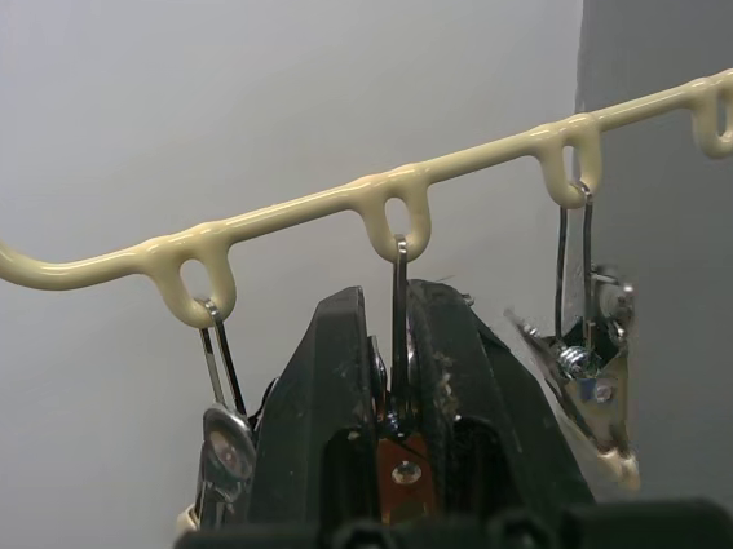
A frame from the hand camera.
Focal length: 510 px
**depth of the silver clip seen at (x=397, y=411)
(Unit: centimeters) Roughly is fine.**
9

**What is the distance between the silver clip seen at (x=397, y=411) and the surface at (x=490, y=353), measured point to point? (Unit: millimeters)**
20

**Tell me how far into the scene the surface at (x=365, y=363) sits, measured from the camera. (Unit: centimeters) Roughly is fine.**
8

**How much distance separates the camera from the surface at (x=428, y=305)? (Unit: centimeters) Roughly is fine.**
9

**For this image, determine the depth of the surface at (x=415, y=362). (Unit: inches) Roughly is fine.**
3

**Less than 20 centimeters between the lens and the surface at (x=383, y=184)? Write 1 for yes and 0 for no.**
1

